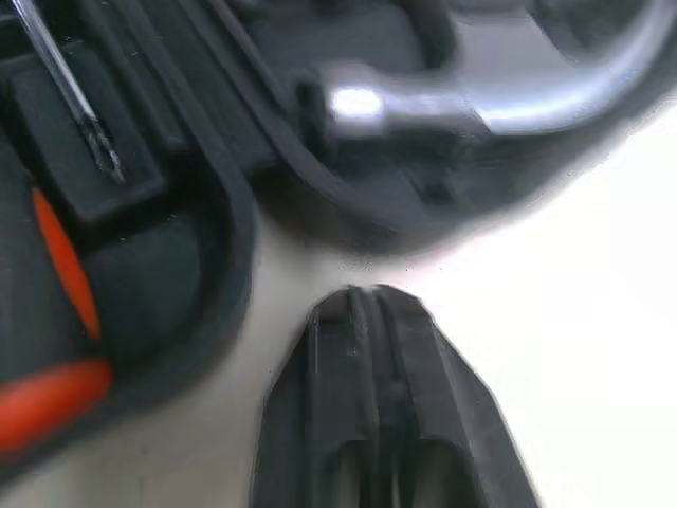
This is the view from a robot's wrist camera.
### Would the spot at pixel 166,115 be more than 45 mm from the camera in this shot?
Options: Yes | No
Yes

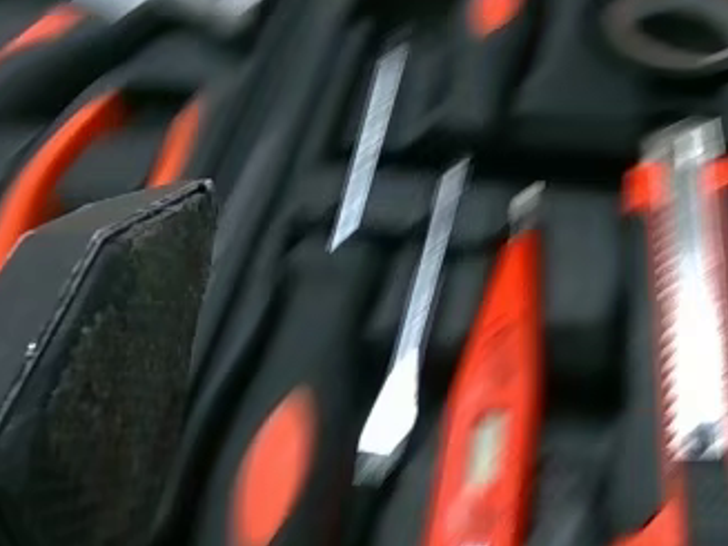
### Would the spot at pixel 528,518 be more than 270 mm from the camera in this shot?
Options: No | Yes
No

